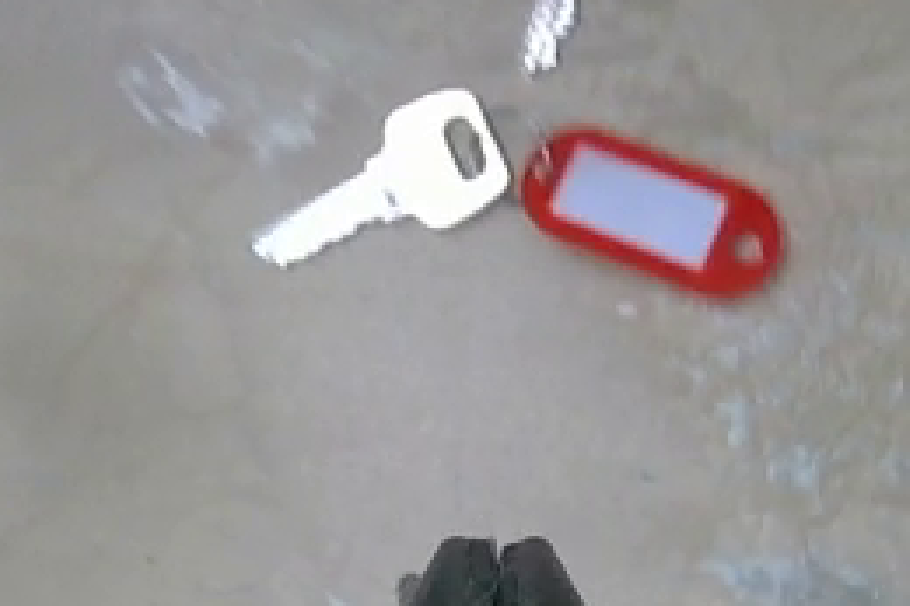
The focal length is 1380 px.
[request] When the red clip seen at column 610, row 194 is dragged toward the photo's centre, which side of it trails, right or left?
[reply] right
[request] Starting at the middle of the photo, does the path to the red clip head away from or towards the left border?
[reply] away from
